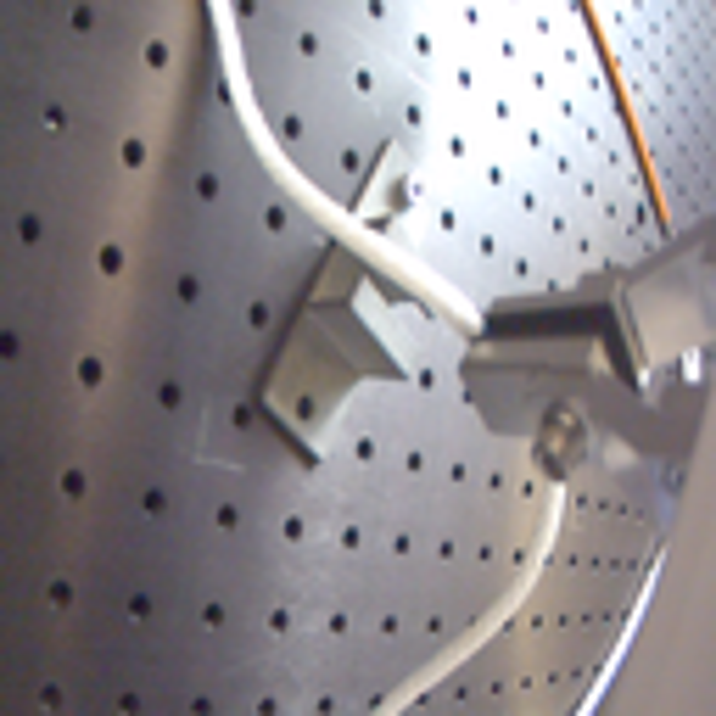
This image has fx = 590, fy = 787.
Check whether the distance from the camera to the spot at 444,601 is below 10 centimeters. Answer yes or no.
No

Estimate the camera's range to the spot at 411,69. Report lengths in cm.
~22.1 centimeters

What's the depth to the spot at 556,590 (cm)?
~28.8 centimeters

